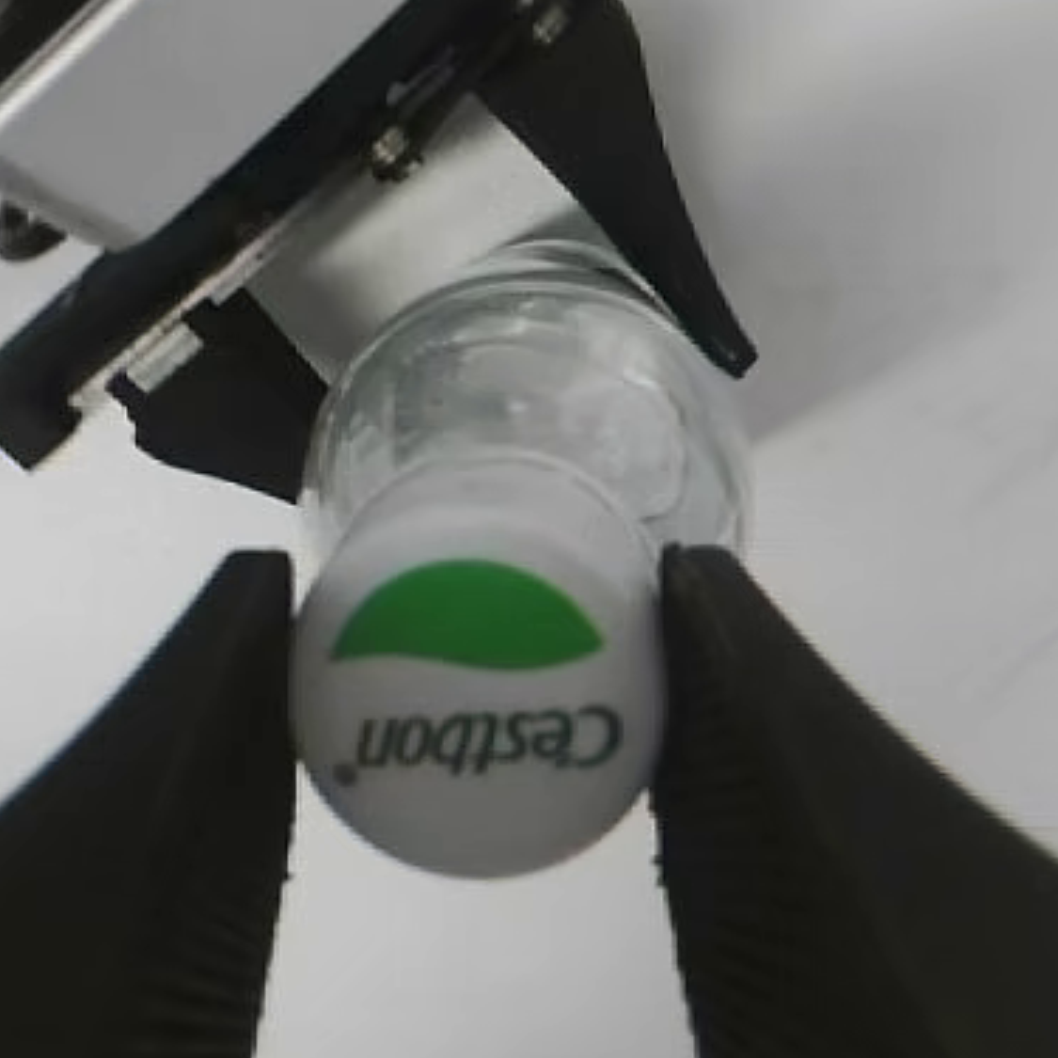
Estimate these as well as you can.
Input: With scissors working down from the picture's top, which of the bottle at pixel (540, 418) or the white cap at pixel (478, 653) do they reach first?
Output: the bottle
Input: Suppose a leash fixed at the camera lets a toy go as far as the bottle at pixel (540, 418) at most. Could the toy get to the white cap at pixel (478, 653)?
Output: yes
